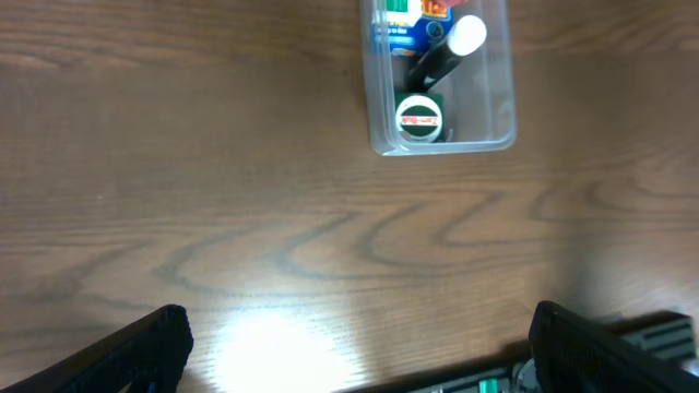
Question: I want to touch the container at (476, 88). How should I move, in my own frame? (in inches)
Answer: Right: 5 inches, up: 0 inches, forward: 13 inches.

